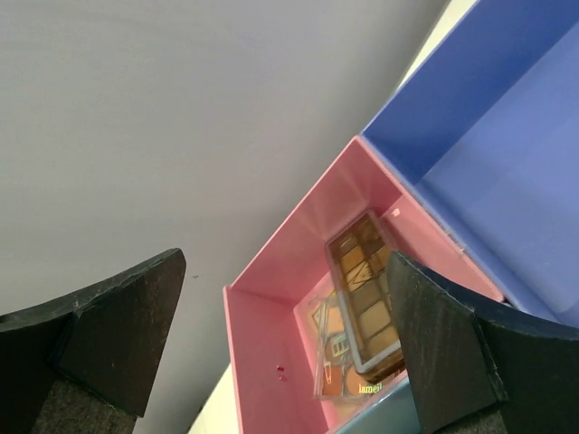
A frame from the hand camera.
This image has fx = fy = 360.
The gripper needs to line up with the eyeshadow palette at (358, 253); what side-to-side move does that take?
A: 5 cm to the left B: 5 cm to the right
B
